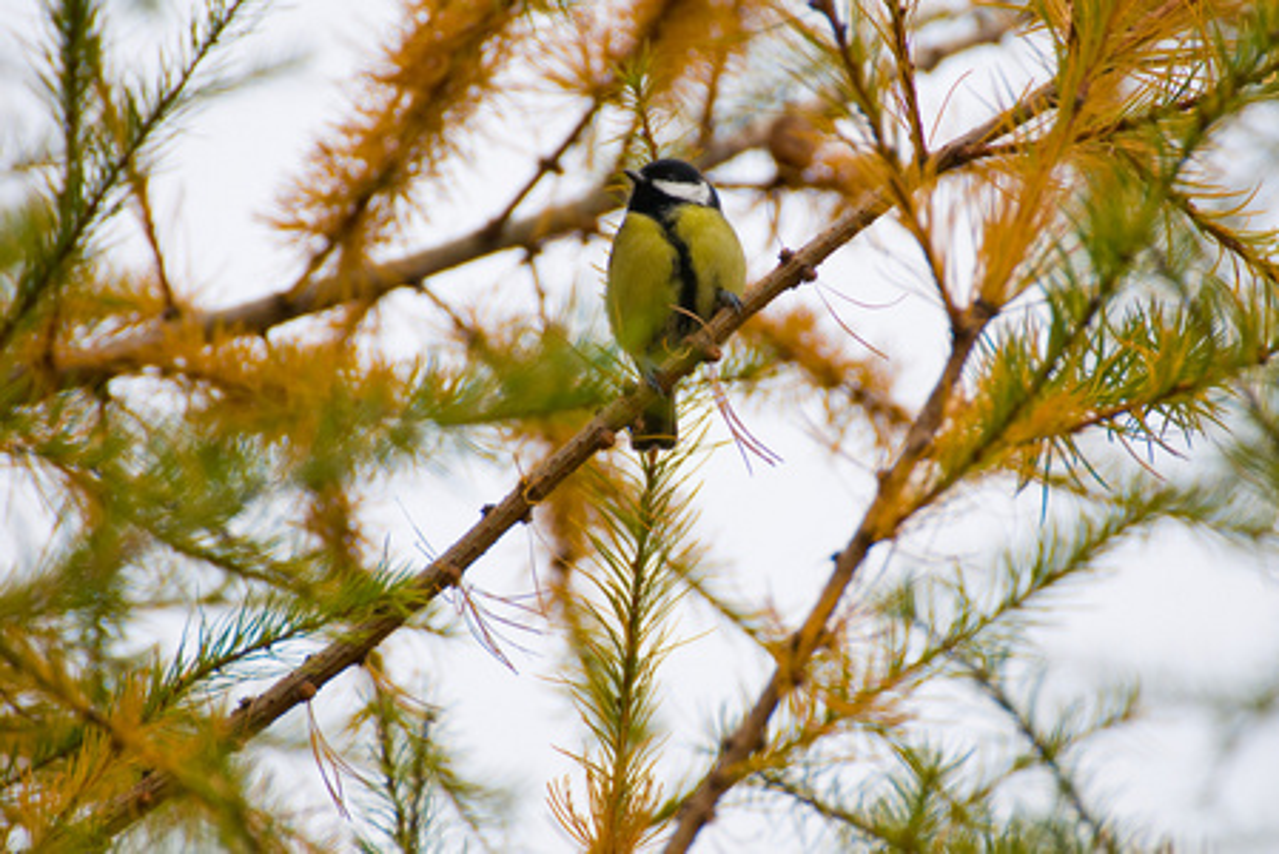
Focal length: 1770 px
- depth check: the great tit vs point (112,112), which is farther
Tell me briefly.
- For the great tit versus point (112,112), the deeper object is the great tit.
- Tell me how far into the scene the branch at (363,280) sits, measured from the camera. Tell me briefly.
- The distance from the camera to the branch at (363,280) is 0.762 meters.
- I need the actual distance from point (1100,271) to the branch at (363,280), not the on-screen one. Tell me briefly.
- The estimated distance from the branch at (363,280) to point (1100,271) is 0.389 meters.
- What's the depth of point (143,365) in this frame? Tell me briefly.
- Point (143,365) is at a depth of 0.680 meters.
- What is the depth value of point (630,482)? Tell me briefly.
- Point (630,482) lies at roughly 0.546 meters from the camera.
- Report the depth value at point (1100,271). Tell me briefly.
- Seen from the camera, point (1100,271) lies at a depth of 0.455 meters.
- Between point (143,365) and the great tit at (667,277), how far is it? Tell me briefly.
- A straight line from the great tit at (667,277) to point (143,365) would be 0.275 meters long.
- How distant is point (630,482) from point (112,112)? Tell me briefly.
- The estimated distance from point (630,482) to point (112,112) is 0.206 meters.
